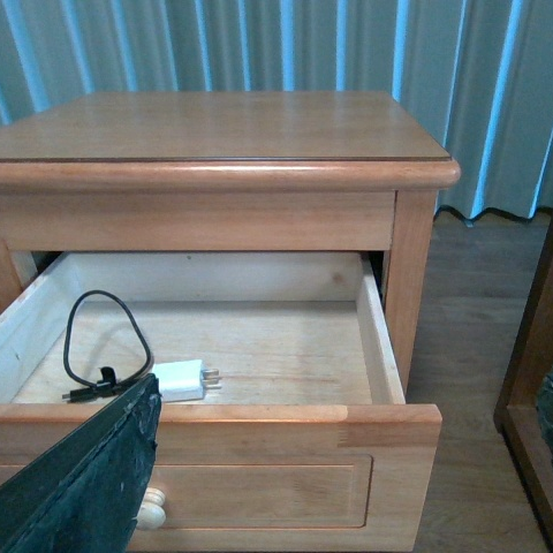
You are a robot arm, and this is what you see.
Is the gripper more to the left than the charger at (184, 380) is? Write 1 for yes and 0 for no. 0
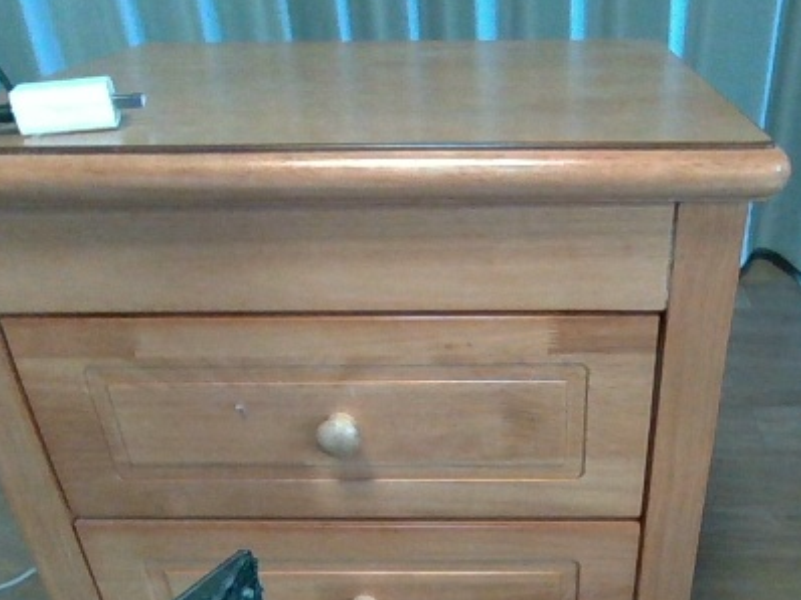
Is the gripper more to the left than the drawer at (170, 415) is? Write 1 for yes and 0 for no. 0
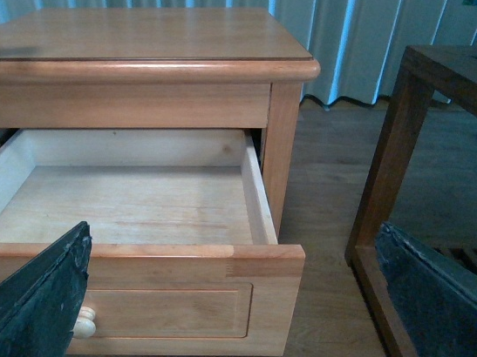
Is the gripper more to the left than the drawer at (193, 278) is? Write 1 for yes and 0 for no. 0
